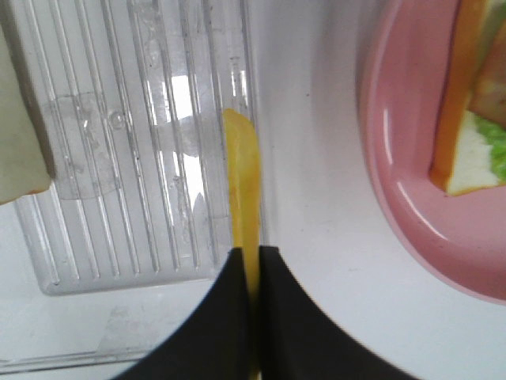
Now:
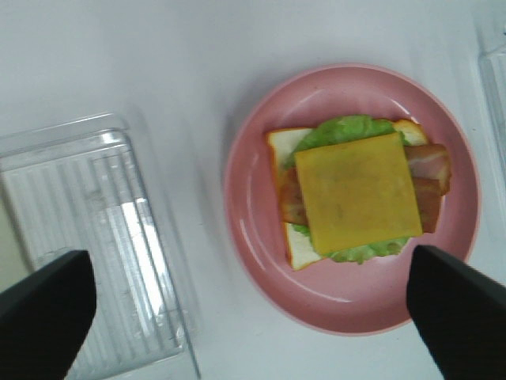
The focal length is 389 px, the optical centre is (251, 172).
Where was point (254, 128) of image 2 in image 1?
out of view
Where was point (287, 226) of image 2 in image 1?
[464, 122]
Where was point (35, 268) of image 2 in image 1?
[43, 118]
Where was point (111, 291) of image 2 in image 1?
[155, 173]
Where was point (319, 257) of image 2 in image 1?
[494, 181]
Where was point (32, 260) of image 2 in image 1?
[40, 103]
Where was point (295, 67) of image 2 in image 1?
out of view
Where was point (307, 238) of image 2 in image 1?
[489, 148]
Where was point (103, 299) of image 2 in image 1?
[144, 182]
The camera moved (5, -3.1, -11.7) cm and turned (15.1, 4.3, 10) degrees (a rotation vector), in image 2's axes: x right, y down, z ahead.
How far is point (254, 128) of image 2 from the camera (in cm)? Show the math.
Same point in image 1: out of view, so can't triangulate
Estimated depth ≈ 30.1 cm
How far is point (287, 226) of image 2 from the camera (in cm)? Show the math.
Same point in image 1: (464, 122)
Lens distortion: small
With the camera's turn undone = (464, 122) rotated by (-15.1, -4.3, -10) degrees = (423, 192)
Disparity in x = 423 - 287 = 136 px
Pixels from centre = 423 - 251 = 172 px
Depth = (focal length * move right - pixels from centre * move ahead) / disparity = (389 * 5 - 172 * (-11.7)) / 136 = (1945 - (-2012.4)) / 136 = 3957.4 / 136 = 29.1 cm
